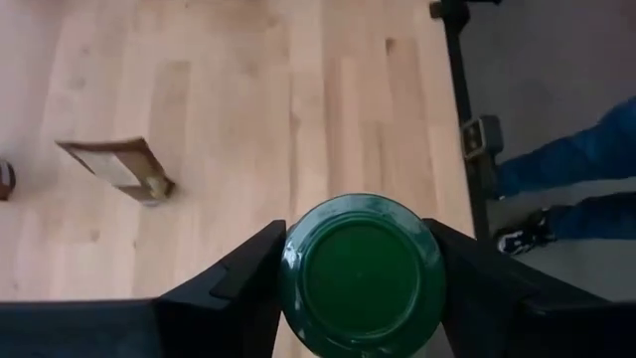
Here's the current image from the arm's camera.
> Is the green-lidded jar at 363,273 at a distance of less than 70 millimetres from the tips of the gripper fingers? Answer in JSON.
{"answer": true}
